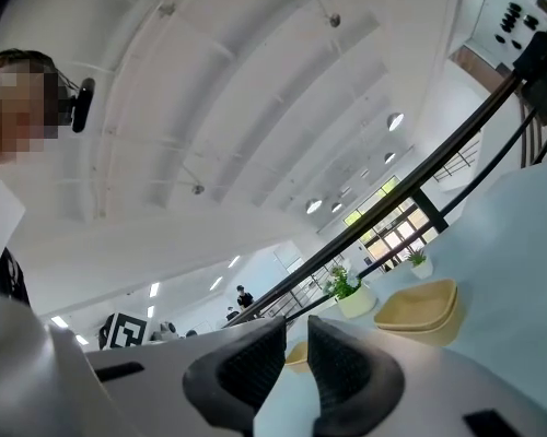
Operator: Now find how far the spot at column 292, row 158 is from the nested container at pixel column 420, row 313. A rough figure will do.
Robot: 454 centimetres
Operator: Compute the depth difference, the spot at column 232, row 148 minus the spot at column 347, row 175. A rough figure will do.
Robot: -271 centimetres
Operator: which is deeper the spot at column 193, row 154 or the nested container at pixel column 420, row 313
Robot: the spot at column 193, row 154
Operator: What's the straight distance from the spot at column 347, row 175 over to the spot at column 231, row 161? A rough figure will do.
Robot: 451 centimetres
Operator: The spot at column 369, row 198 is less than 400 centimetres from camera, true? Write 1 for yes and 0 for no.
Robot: 0
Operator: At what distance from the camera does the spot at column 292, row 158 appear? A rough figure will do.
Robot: 438 centimetres
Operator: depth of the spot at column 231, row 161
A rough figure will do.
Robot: 348 centimetres
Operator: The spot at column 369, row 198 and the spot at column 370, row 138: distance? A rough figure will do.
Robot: 242 centimetres
